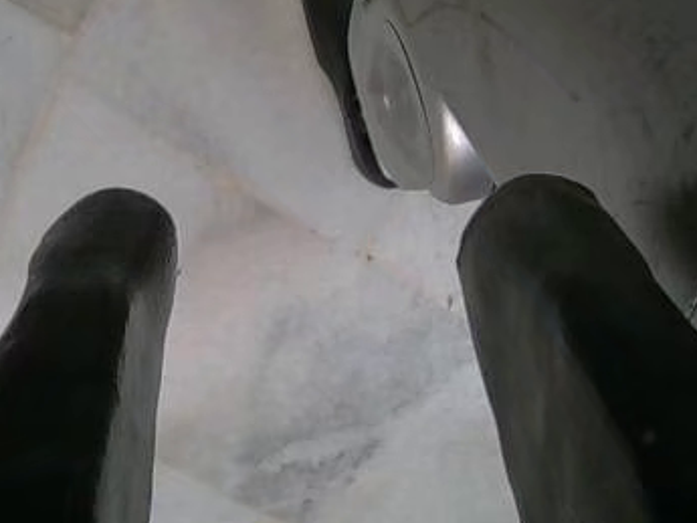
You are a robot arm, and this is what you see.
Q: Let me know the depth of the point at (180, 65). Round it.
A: approximately 0.55 m
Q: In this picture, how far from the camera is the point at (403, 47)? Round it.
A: approximately 0.29 m
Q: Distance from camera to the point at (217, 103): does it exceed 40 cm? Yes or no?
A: yes
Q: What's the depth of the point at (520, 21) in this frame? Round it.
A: approximately 0.16 m
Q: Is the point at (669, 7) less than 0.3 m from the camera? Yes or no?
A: yes
